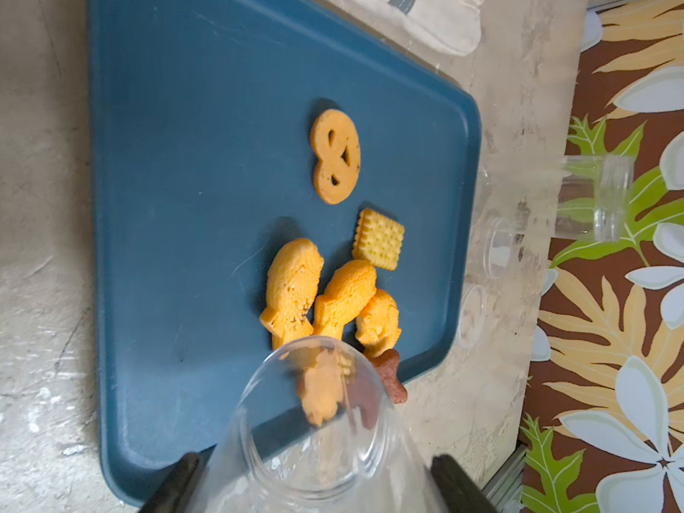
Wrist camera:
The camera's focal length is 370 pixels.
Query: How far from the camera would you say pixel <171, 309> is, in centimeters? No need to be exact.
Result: about 16 cm
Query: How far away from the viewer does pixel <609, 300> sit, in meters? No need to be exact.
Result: about 0.63 m
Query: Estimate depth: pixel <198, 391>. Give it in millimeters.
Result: about 175 mm
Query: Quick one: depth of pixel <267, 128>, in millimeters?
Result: about 184 mm
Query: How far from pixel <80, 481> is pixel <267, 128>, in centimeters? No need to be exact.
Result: about 17 cm
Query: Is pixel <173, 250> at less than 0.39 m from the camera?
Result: yes
